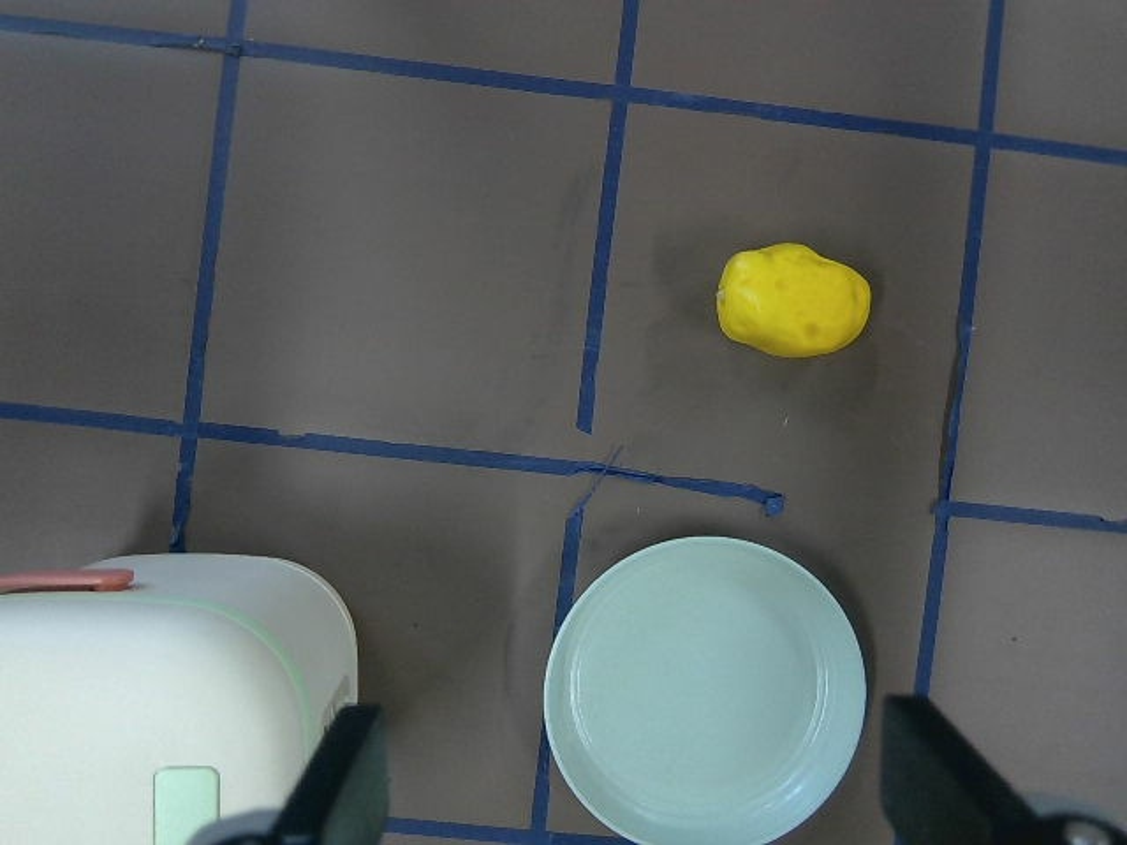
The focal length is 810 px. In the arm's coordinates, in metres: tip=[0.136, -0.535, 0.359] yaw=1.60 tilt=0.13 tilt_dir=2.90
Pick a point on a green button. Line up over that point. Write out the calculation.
Green button: at (185, 791)
Going straight down, the gripper lands at: (569, 535)
Gap right in the image ≈ -0.162 m
Gap up in the image ≈ -0.081 m
Image right, in the arm's axes = (cos(yaw), sin(yaw)) = (cos(1.60), sin(1.60)) = (-0.029, 1.000)
Image up, in the arm's axes = (-sin(yaw), cos(yaw)) = (-1.000, -0.029)
Move = gap right * image right + gap up * image up = -0.162 * (-0.029, 1.000) + (-0.081) * (-1.000, -0.029) = (0.086, -0.160) m
Goal = tip + move = (0.136, -0.535) + (0.086, -0.160) = (0.222, -0.695) m
Distance to move = sqrt(0.086^2 + (-0.160)^2) = 0.182 m
Lined up already (within 0.02 m)? 0.182 >= 0.02, so no
